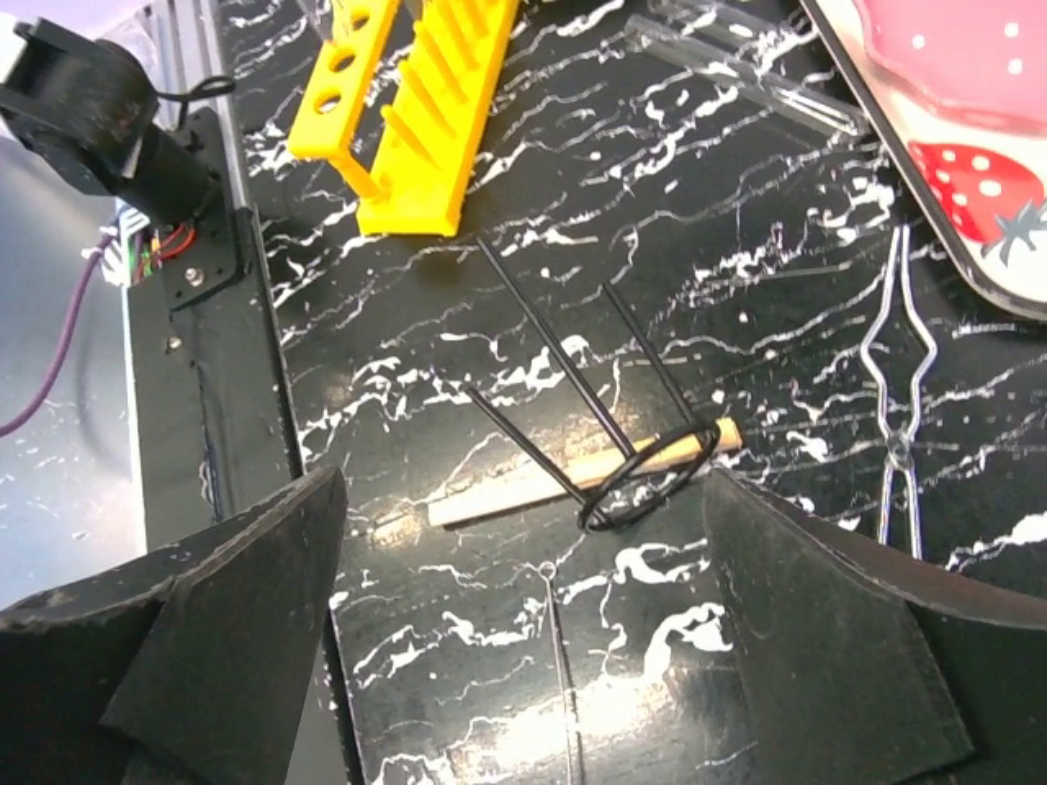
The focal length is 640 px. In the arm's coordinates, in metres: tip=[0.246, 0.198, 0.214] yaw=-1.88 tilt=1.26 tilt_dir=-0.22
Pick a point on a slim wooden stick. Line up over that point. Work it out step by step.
Slim wooden stick: pixel (499, 499)
Spot straight below the gripper: (642, 575)
Gap right in the image ≈ -0.075 m
Gap up in the image ≈ 0.043 m
Image right, in the arm's axes = (cos(yaw), sin(yaw)) = (cos(-1.88), sin(-1.88)) = (-0.304, -0.953)
Image up, in the arm's axes = (-sin(yaw), cos(yaw)) = (0.953, -0.304)
Move = gap right * image right + gap up * image up = -0.075 * (-0.304, -0.953) + 0.043 * (0.953, -0.304) = (0.064, 0.058) m
New position = tip + move = (0.246, 0.198) + (0.064, 0.058) = (0.310, 0.256) m
Distance to move = sqrt(0.064^2 + 0.058^2) = 0.086 m
Already lined up (within 0.02 m)? 0.086 >= 0.02, so no
